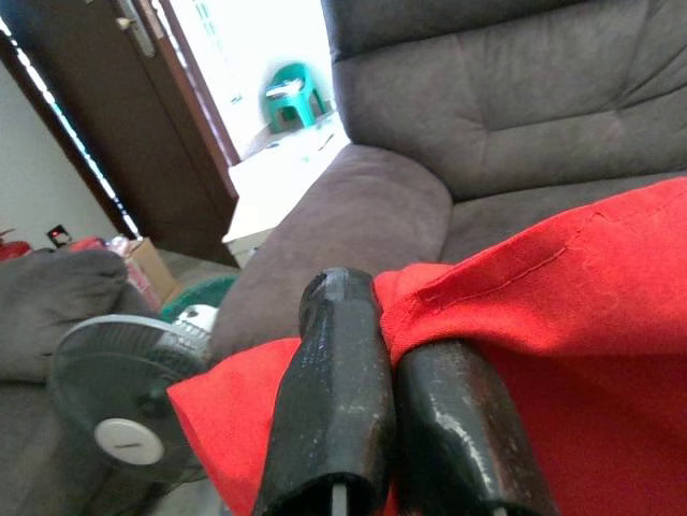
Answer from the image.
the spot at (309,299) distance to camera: 3.3 in.
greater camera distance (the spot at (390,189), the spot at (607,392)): The spot at (390,189).
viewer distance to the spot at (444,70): 32.1 in.
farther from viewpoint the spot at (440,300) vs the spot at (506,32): The spot at (506,32).
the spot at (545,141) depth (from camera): 31.0 in.
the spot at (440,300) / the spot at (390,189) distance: 28.0 in.
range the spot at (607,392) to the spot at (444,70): 33.4 in.
